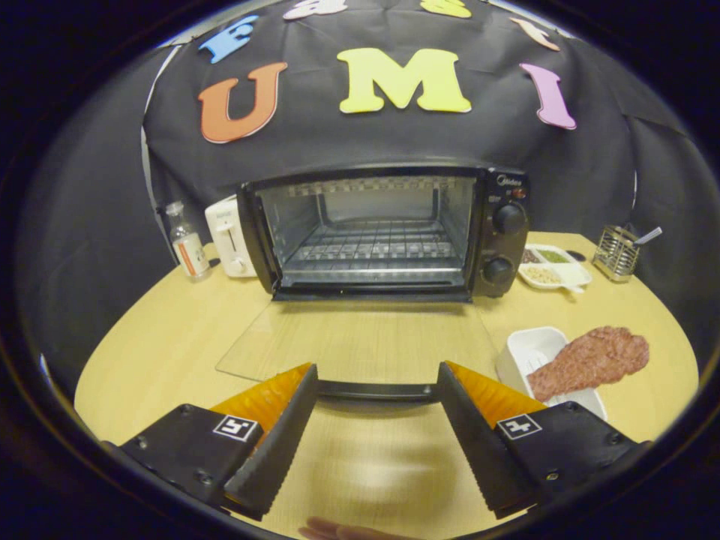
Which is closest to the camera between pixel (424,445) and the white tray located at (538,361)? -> I'd say pixel (424,445).
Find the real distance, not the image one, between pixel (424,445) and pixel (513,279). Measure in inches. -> About 9.6 in apart.
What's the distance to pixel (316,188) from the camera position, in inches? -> About 10.3 in from the camera.
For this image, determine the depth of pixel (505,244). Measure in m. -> It's about 0.239 m away.
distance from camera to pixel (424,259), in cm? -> The depth is 33.0 cm.
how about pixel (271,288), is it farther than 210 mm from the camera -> yes
